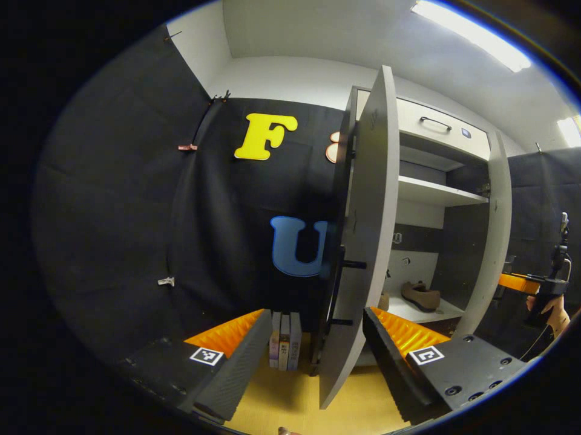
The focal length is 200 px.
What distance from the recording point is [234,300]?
89.3 centimetres

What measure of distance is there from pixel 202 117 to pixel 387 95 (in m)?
1.063

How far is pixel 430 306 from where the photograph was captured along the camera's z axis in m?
0.444

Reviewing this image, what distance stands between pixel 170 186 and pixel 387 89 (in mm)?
889

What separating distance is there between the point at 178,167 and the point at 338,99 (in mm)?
1061

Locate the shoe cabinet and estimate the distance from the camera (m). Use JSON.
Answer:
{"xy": [445, 193], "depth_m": 0.446}

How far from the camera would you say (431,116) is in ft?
1.385

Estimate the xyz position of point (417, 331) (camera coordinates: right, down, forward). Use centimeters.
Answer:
(7.4, 8.0, 7.9)

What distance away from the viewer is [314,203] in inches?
37.73

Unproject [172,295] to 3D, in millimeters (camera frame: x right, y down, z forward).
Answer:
(-580, 409, 735)

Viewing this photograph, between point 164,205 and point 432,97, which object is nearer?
point 164,205

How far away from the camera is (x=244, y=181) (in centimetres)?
92.7

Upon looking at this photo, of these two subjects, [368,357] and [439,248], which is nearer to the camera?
[368,357]

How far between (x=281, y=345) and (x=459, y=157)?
993mm

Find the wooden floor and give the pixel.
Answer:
[287, 399]

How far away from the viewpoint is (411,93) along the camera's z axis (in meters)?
1.122

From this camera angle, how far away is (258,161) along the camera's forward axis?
941 mm

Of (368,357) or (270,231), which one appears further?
(270,231)

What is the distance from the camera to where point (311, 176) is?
3.173 ft
